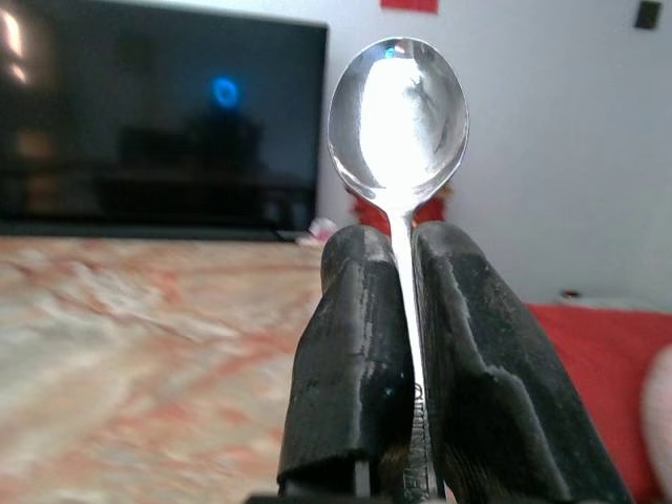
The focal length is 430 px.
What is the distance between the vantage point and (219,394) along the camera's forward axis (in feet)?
1.29

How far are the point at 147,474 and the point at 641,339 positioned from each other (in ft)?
2.78

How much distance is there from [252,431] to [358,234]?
12.18 inches

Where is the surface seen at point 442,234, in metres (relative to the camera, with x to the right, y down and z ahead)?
(0.022, -0.003, 0.087)

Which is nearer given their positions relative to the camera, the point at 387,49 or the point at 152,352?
the point at 387,49

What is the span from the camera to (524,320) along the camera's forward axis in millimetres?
64

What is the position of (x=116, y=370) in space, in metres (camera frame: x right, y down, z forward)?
(-0.219, 0.122, 0.417)

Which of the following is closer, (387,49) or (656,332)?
(387,49)

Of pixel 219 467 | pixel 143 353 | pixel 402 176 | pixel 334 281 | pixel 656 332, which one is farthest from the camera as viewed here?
pixel 656 332

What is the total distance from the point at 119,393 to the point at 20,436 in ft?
0.24

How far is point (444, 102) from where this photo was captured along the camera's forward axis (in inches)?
4.59

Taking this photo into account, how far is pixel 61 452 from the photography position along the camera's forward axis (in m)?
0.31

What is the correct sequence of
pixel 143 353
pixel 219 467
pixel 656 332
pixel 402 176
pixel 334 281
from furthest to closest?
pixel 656 332
pixel 143 353
pixel 219 467
pixel 402 176
pixel 334 281

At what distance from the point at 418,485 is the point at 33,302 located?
62.8 centimetres

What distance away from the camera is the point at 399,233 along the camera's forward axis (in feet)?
0.35

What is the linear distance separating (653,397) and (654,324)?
0.29 metres

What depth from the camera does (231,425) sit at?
1.156 ft

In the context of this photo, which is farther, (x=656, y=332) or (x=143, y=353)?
(x=656, y=332)

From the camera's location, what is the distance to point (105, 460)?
0.31 m

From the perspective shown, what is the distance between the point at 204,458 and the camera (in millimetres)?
317

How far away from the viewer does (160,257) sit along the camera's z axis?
2.573ft

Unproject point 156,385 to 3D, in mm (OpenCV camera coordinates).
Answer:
(-170, 131, 398)

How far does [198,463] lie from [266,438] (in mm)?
55
